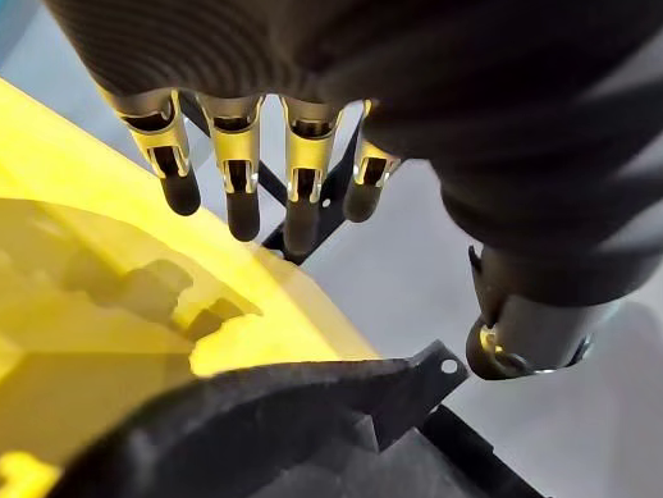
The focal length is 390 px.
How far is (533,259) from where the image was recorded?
112 millimetres

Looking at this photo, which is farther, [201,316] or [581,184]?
[201,316]

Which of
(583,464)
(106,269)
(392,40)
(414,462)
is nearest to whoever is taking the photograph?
(392,40)

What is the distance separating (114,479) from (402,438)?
0.124m

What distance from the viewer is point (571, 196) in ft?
0.255

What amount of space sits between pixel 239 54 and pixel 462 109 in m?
0.040

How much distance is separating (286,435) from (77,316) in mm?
49

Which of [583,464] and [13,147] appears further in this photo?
[583,464]

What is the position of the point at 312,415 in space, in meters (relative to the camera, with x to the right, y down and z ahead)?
(-0.005, 0.041, 0.092)

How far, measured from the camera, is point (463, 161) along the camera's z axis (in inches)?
3.23

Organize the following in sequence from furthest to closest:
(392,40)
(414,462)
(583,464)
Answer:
(583,464)
(414,462)
(392,40)

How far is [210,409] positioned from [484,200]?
0.243 ft

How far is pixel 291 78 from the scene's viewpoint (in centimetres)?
7.7

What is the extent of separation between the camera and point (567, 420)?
22.39 inches

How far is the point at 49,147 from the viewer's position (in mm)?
127

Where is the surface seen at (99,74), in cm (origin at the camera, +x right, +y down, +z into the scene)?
(-4.4, -3.3, 7.4)

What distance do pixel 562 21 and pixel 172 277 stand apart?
119mm

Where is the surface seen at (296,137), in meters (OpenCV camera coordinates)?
(-0.012, -0.035, 0.125)

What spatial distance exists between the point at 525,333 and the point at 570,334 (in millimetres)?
14

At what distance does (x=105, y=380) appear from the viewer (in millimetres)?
70

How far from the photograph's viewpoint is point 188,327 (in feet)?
0.350

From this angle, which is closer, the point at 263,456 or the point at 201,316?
the point at 263,456

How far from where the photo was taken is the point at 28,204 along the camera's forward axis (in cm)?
9.6
